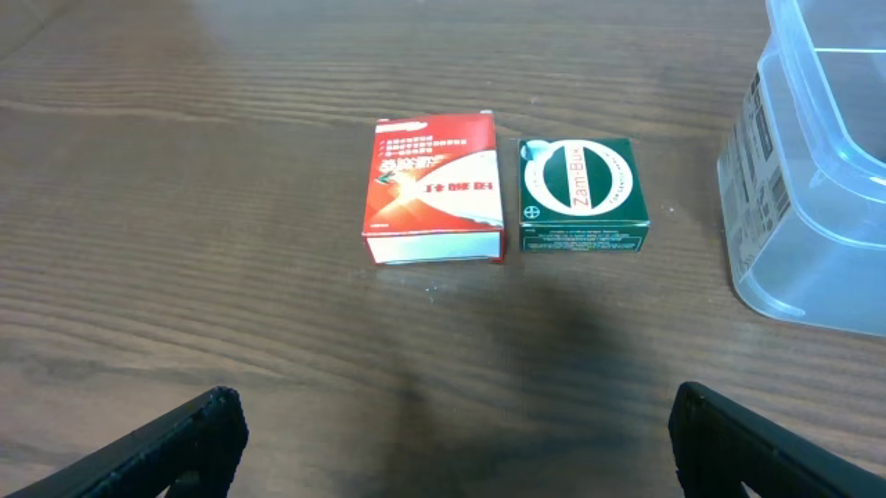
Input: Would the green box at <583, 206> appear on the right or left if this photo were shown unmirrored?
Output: Right.
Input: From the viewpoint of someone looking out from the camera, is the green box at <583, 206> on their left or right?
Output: Right.
